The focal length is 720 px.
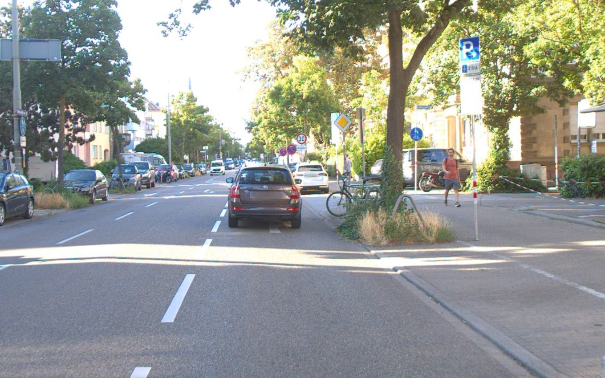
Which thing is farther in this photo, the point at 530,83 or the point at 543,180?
the point at 543,180

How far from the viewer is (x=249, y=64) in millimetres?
63046

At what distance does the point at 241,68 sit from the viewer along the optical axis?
208ft

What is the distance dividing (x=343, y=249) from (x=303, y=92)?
2550 cm

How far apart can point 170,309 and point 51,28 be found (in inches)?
867

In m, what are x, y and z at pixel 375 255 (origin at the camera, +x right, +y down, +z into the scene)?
(1.22, 1.06, 12.19)

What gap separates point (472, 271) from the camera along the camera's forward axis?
391 inches

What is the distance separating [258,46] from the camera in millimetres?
62653

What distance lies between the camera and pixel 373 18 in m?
15.0

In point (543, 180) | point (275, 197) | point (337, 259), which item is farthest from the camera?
point (543, 180)

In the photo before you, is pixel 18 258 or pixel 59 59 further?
pixel 59 59

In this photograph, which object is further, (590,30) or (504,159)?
(504,159)

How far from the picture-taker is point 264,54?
60.3 meters

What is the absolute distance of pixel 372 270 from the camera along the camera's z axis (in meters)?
10.4

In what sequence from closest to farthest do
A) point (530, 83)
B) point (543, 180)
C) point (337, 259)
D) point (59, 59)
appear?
point (337, 259)
point (59, 59)
point (530, 83)
point (543, 180)

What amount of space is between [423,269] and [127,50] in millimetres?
21303

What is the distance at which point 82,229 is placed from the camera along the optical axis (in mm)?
17398

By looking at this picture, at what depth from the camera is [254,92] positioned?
65.4m

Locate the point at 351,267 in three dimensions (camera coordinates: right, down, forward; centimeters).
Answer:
(73, 110, 1070)

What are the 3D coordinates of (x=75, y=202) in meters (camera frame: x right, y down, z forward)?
(-8.74, 0.50, 27.48)

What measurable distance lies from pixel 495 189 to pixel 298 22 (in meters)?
19.1

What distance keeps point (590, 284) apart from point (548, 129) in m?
28.2

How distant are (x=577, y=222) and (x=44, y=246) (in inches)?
436
